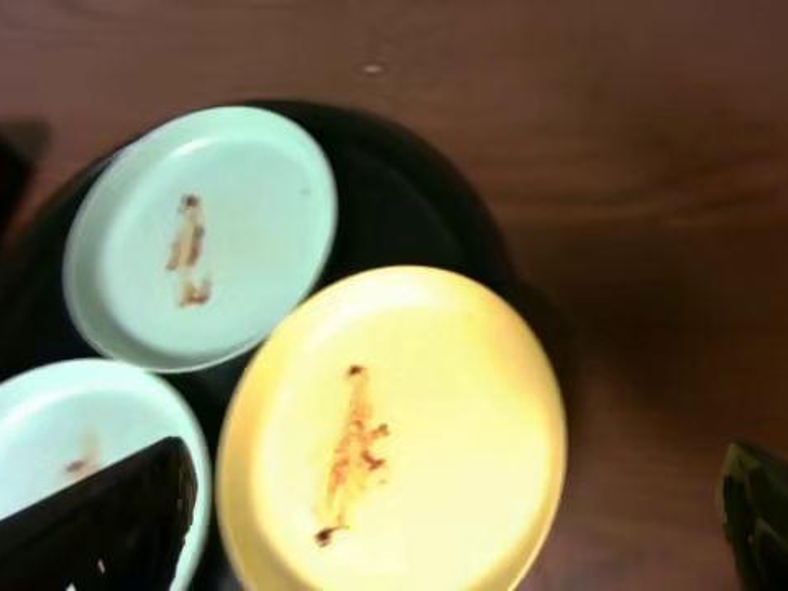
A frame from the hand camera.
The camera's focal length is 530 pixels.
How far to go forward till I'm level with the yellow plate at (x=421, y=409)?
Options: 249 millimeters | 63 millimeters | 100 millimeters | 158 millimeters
158 millimeters
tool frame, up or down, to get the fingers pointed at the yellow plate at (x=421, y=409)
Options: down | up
down
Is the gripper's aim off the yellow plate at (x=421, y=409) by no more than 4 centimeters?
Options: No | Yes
No
